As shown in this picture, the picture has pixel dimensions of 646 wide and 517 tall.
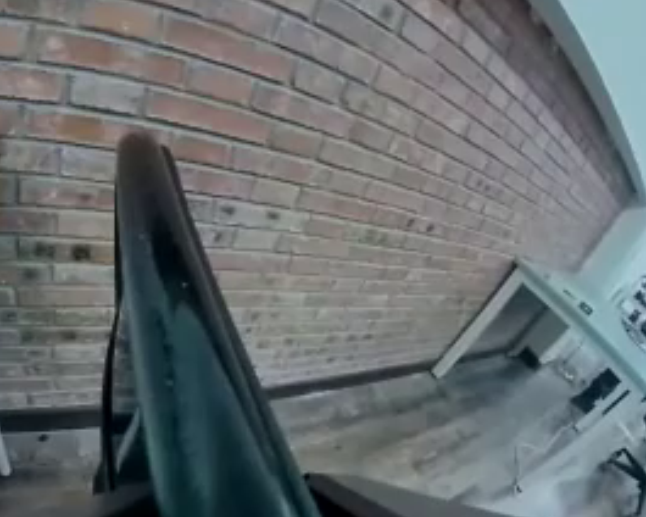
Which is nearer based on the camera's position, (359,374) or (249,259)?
(249,259)

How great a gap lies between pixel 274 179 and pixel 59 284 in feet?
1.576

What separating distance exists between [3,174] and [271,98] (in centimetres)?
47.1

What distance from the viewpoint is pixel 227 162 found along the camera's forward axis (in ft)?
2.173

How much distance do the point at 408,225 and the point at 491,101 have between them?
0.406m

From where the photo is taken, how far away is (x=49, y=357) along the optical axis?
0.675 meters

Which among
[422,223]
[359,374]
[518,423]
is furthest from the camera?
[518,423]

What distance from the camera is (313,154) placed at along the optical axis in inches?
29.89

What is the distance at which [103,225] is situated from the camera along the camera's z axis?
23.30 inches

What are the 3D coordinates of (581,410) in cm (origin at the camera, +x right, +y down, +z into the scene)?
(201.9, 109.4, 247.5)

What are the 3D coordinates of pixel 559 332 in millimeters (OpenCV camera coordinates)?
(1732, 498, 2500)

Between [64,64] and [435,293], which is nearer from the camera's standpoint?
[64,64]

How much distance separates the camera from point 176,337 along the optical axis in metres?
0.091

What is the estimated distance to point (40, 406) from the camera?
73.5 centimetres

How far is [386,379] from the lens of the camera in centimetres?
171.4

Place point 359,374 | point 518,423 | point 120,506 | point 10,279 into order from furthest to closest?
1. point 518,423
2. point 359,374
3. point 10,279
4. point 120,506

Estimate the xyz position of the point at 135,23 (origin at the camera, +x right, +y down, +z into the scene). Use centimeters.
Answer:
(-25.4, -35.0, 44.6)

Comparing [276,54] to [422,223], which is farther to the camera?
[422,223]

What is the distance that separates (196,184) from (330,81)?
1.043ft

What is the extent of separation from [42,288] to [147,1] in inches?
21.45

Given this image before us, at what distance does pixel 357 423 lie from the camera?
138.4cm

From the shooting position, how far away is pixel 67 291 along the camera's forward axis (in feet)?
2.022

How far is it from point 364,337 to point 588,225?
5.256 ft
